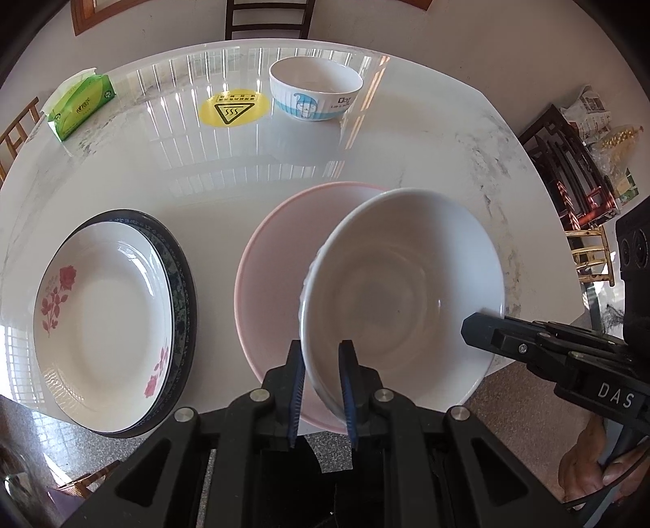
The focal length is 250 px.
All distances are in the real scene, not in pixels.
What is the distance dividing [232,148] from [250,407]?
0.265m

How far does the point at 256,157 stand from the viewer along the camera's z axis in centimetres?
24.2

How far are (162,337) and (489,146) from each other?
0.599 m

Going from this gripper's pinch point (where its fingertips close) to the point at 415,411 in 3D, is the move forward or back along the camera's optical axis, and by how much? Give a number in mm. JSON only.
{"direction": "back", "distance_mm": 63}

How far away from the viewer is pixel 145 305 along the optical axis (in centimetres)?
16.5

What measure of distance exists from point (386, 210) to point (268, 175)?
164mm

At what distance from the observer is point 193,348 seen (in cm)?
15.5

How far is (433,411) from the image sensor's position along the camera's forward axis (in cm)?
7.1

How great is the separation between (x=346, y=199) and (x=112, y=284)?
0.679 ft

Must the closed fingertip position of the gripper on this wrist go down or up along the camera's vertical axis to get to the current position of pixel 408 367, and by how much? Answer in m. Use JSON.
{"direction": "down", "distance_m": 0.020}

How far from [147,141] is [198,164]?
0.340ft

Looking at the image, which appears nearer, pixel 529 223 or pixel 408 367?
pixel 408 367

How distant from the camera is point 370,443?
0.211 feet

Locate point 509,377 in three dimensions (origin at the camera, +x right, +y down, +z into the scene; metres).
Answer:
(1.081, 0.550, 1.044)

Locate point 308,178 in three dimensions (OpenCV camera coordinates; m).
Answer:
(-0.013, -0.108, 0.246)

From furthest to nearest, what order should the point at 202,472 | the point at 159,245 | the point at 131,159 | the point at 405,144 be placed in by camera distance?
the point at 405,144 > the point at 131,159 > the point at 159,245 > the point at 202,472

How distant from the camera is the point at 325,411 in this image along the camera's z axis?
116 millimetres

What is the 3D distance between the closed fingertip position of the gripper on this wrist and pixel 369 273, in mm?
52

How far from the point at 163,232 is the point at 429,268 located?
0.199 metres

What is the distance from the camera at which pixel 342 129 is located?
0.280 meters

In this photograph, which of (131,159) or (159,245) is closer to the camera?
(159,245)

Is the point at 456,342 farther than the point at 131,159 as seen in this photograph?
No

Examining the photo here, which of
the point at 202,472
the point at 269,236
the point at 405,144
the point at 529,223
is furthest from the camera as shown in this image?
the point at 529,223

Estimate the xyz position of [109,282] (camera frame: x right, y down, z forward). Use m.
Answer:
(-0.186, 0.002, 0.162)

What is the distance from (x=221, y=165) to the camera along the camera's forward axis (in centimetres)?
23.1

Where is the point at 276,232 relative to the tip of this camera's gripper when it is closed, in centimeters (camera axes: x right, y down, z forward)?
(-2.4, -6.1, 0.2)

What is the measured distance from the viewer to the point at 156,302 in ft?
0.534
